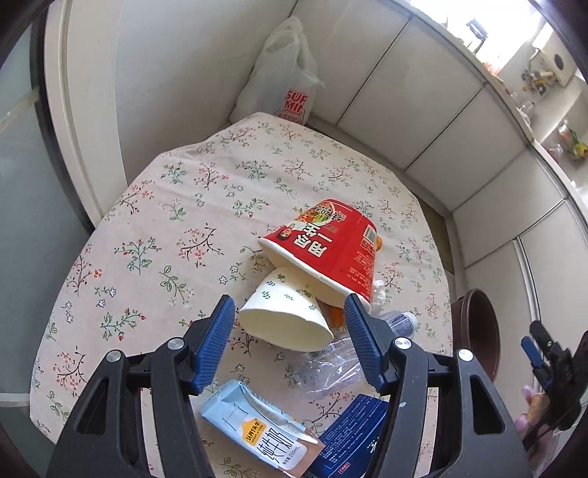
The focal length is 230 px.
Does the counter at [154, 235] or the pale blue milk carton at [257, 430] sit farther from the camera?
The counter
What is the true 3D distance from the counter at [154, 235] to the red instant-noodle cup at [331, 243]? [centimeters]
About 20.1 centimeters
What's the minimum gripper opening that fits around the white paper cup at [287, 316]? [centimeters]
About 8.3 centimeters
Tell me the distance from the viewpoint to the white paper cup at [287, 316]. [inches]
About 7.3 inches
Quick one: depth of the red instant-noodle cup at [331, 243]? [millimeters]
About 230 millimeters
